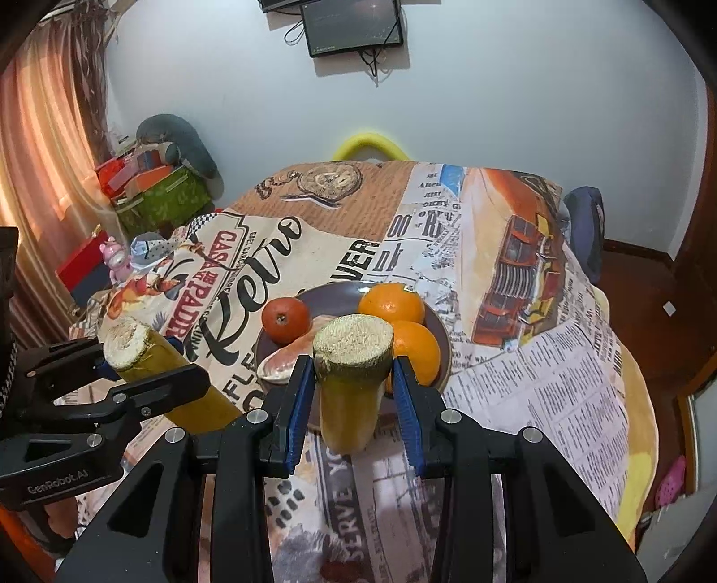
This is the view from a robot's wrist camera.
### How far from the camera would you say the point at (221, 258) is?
42.8 centimeters

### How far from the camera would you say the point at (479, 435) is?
6.7 centimeters

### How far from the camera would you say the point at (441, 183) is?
46.4 centimeters

